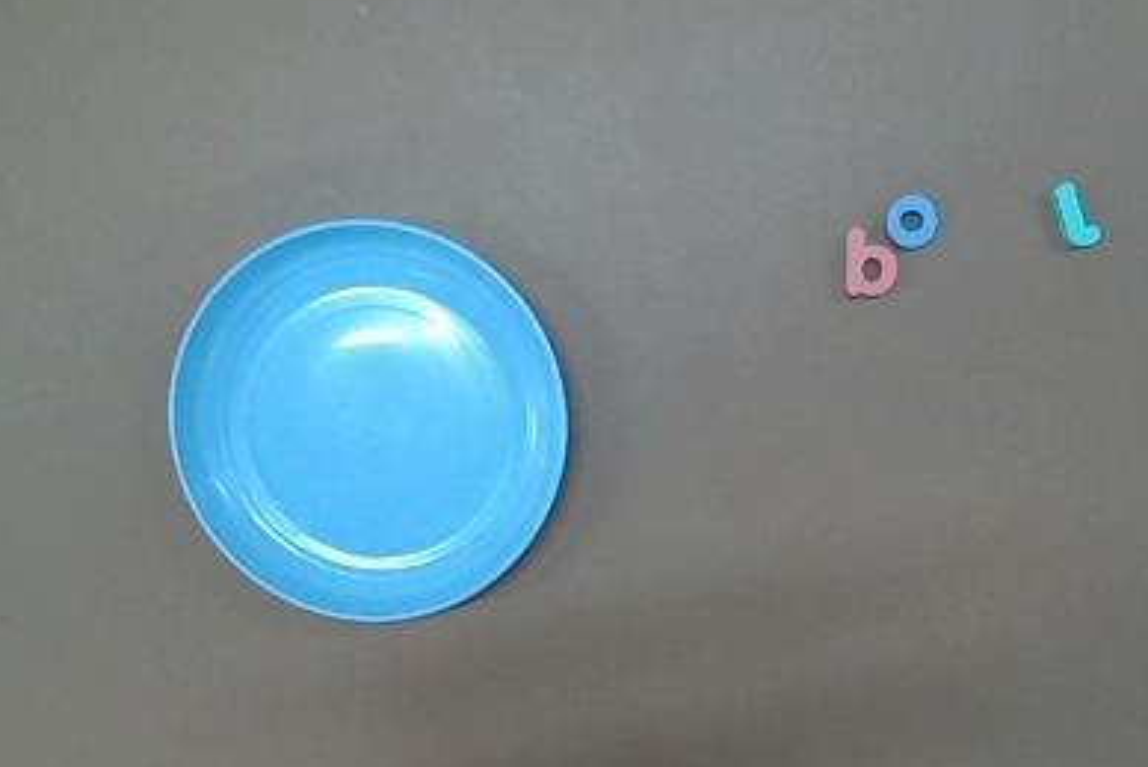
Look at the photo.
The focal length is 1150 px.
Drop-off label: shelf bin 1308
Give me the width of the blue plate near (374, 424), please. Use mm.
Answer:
around 199 millimetres
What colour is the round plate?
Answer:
The plate is blue.
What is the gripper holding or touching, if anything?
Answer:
No gripper can be seen, and nothing in view is being held.
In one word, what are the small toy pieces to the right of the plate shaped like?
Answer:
Letters
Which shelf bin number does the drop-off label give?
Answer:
Bin 1308
